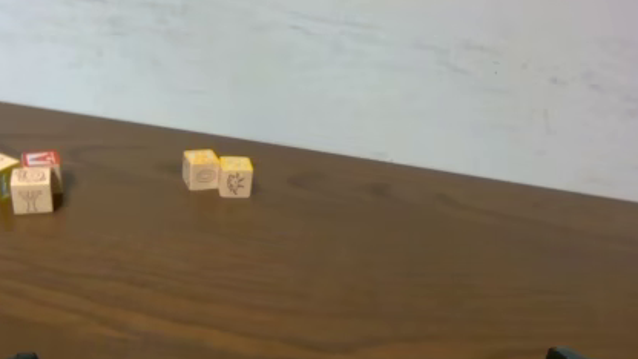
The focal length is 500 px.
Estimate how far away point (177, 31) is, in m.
0.549
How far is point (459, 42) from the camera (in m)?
0.533
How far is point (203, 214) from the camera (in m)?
0.454
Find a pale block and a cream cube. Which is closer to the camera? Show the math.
Pale block: at (200, 166), depth ≈ 47.2 cm
Cream cube: at (32, 200), depth ≈ 40.6 cm
Depths: 40.6 < 47.2
Closer to the camera: cream cube
